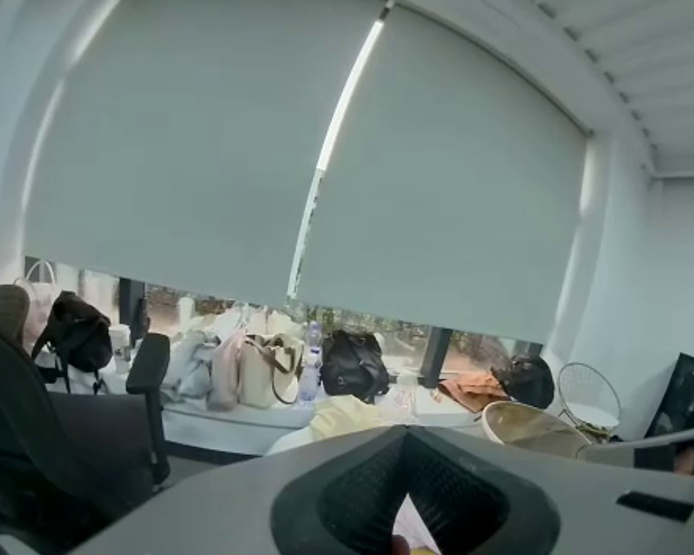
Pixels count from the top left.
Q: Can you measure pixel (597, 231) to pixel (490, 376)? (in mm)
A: 1303
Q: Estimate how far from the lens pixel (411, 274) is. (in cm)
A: 110.9
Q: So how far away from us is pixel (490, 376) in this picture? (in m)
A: 1.199
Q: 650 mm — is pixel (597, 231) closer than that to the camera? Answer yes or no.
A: no
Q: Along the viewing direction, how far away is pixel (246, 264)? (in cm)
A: 101.6
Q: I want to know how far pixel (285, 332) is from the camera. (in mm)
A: 1381
